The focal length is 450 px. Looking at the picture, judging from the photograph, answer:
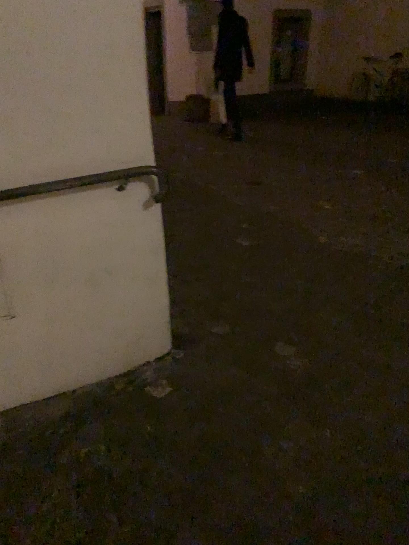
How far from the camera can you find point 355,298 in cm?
247

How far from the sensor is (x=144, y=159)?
1.64 metres

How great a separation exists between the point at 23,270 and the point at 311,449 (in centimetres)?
120

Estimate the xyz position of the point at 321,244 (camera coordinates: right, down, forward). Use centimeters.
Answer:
(83, -15, 317)

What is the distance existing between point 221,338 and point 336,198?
248cm

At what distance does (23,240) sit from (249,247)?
71.2 inches

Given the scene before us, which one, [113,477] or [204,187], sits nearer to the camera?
[113,477]

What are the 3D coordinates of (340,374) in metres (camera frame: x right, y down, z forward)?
(0.57, 0.45, 1.89)

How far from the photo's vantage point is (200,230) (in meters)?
3.44

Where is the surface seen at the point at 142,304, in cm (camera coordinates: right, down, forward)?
(-26, 16, 190)

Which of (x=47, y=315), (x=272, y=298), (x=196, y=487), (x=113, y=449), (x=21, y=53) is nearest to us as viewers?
(x=21, y=53)

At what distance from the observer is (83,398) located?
73.5 inches

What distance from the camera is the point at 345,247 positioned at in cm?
314

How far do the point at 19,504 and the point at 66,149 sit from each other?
1.18 m

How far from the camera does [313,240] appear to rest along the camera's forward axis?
325 cm

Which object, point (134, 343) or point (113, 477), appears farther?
point (134, 343)

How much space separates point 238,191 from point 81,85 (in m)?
2.99

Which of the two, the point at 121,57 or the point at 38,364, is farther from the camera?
the point at 38,364

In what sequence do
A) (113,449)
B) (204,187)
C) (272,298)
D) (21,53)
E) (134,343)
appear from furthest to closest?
(204,187)
(272,298)
(134,343)
(113,449)
(21,53)

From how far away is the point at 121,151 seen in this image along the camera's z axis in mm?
1608

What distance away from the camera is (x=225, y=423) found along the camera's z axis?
169cm

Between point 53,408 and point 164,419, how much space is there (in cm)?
47

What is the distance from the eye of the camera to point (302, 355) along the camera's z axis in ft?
6.64
